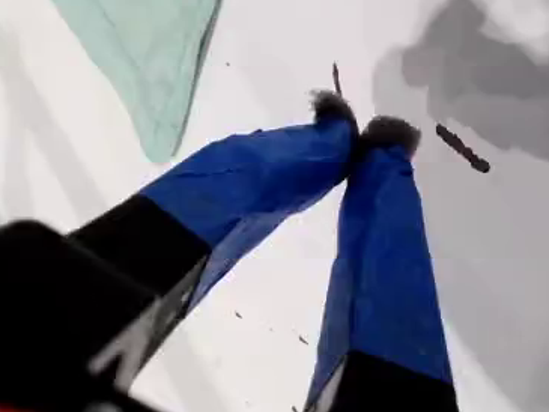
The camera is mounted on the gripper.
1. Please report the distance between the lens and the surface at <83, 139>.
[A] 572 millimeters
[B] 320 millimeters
B
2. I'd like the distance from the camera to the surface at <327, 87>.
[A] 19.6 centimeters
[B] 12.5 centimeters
A
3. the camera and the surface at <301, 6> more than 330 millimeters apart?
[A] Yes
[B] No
B
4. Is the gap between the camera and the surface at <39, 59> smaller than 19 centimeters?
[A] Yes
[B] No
B
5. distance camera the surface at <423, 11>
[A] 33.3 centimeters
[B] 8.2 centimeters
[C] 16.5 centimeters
C
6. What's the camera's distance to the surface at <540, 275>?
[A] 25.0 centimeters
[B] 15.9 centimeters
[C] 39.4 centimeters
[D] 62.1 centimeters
B
